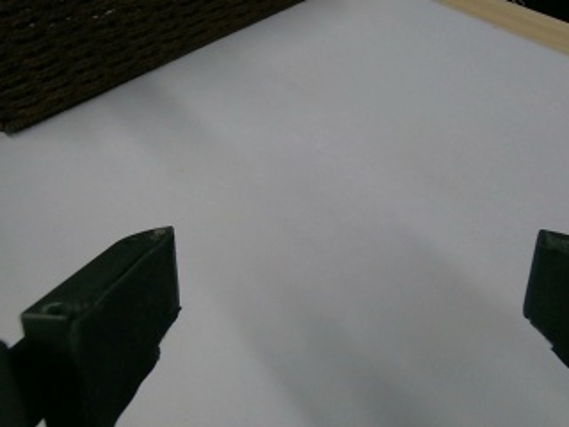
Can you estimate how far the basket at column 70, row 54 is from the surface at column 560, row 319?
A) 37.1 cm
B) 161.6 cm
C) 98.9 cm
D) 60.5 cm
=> A
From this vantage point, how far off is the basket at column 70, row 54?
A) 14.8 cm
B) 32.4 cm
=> B
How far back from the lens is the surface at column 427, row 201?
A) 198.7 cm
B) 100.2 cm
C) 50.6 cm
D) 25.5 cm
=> D
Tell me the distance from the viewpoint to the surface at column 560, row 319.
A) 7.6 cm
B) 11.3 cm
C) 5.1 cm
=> A
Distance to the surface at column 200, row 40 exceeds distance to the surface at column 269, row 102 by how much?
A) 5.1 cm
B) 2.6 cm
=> A
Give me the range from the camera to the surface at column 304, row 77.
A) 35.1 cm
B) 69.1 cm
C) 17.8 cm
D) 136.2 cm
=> A
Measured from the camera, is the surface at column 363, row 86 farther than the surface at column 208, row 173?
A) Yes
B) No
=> A
